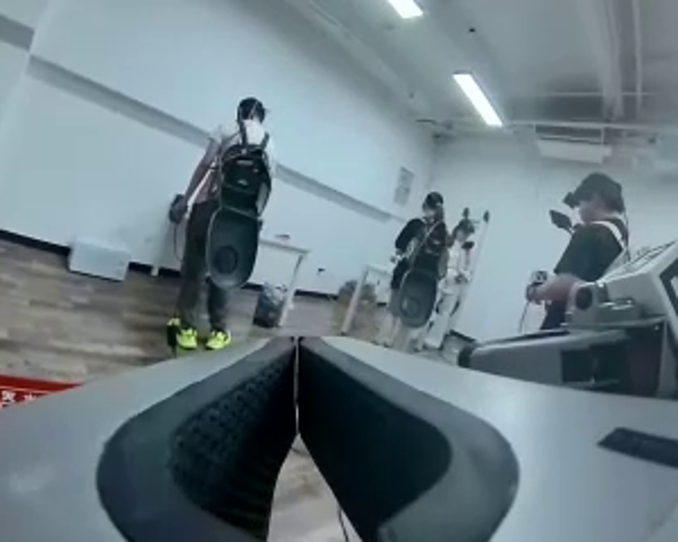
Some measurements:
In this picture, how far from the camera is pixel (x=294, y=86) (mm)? 3241 mm
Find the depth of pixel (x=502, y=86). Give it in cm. 375.6 cm
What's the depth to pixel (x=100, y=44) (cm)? 184.9 cm
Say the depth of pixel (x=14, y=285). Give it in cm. 159.4 cm
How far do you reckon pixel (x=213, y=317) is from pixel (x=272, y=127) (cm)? 206.4 cm
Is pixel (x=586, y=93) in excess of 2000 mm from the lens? yes
